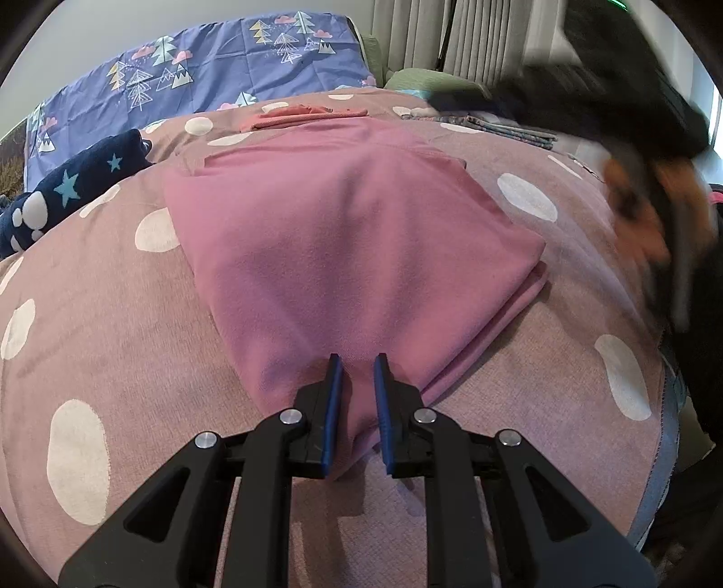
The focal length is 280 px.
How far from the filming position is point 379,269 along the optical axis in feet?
0.444

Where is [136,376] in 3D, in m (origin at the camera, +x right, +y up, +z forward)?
(-0.107, -0.040, 0.097)

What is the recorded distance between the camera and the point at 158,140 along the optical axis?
429 mm

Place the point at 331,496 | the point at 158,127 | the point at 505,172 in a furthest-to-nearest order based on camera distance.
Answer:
the point at 158,127
the point at 505,172
the point at 331,496

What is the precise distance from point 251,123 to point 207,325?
1.837 ft

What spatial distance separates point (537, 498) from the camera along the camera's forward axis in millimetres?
47

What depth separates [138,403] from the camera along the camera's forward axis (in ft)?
0.292

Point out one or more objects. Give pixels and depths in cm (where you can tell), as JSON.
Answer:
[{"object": "mauve polka-dot bedspread", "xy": [113, 362]}, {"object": "pink garment", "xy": [353, 244], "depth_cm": 13.9}]

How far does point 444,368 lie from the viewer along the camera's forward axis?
0.116 meters

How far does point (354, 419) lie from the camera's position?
0.097 metres

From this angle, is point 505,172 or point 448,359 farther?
point 505,172

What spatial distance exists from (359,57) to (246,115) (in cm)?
74.9

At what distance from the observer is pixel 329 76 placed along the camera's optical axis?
84.6cm

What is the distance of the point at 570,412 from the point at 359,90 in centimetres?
87.6

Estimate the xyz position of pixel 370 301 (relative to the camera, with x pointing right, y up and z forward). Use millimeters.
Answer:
(6, -4, 127)

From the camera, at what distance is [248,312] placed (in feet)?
0.353

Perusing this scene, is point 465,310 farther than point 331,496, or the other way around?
point 465,310
